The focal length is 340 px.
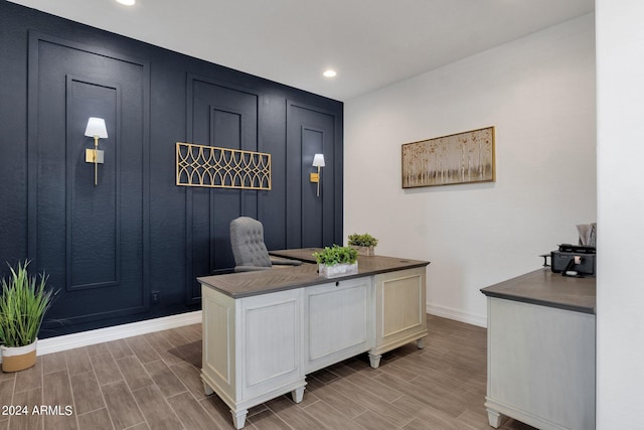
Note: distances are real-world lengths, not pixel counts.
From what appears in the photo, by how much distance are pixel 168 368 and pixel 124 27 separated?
322cm

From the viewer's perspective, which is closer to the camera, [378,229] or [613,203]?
[613,203]

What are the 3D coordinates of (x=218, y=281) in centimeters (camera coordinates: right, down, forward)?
(-69, 45, 229)

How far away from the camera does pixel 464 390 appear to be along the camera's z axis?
2.43 meters

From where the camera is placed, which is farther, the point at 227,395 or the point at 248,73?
the point at 248,73

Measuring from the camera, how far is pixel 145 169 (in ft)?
11.9

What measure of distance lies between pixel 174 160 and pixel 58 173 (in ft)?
3.47

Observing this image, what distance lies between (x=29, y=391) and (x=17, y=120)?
223cm

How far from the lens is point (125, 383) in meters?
2.51

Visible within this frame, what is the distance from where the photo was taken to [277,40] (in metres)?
3.61

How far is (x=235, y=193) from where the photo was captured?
4.32 meters

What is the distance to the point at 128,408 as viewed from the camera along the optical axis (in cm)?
219

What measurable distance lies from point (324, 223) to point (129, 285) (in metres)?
2.79

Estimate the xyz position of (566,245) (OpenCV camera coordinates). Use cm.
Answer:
(178, 22, 248)

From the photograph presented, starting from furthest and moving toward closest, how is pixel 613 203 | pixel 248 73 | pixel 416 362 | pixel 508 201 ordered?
pixel 248 73 → pixel 508 201 → pixel 416 362 → pixel 613 203

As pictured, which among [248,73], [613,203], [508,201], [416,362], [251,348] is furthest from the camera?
[248,73]

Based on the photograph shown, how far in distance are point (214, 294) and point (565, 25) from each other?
12.9 ft

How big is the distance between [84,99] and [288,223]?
2694 millimetres

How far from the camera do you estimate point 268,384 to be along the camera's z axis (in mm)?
2129

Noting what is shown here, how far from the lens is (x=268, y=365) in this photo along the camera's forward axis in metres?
2.13

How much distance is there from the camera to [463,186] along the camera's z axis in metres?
4.03

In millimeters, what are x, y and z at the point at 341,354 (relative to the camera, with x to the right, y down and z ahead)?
(149, 1064, 2590)
